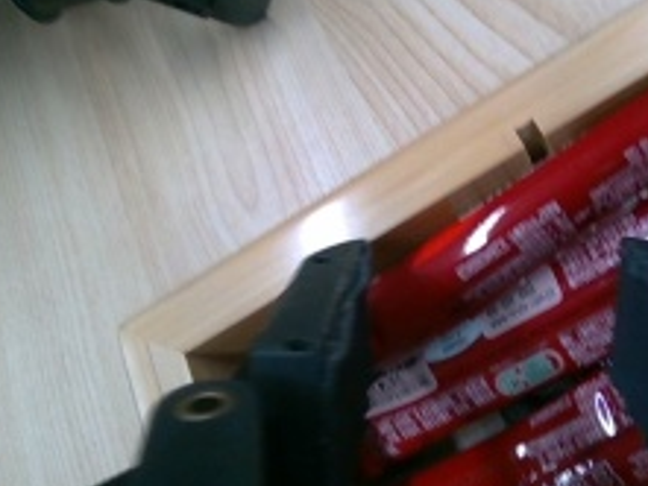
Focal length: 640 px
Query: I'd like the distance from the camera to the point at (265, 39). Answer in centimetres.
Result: 22.9
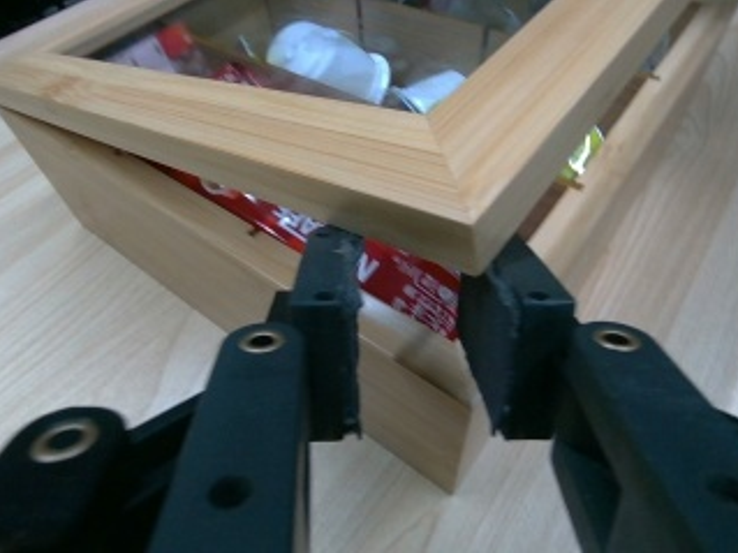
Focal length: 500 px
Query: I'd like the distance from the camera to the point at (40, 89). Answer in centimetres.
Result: 17.9
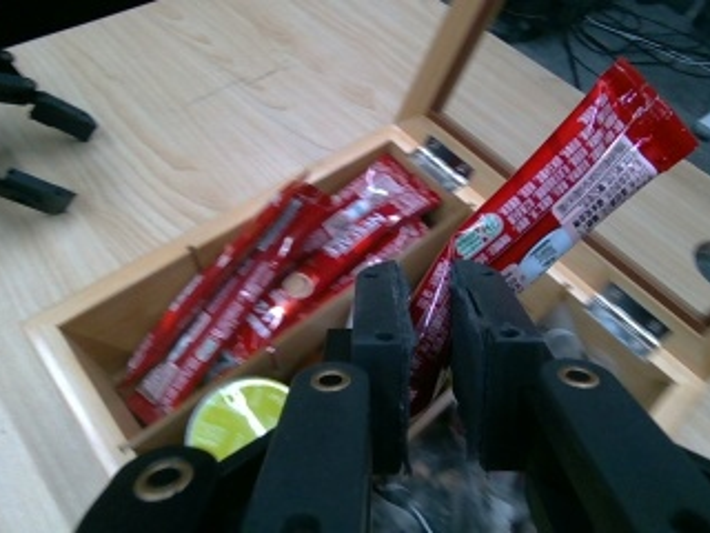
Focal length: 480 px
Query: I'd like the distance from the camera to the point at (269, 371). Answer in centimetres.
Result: 23.1
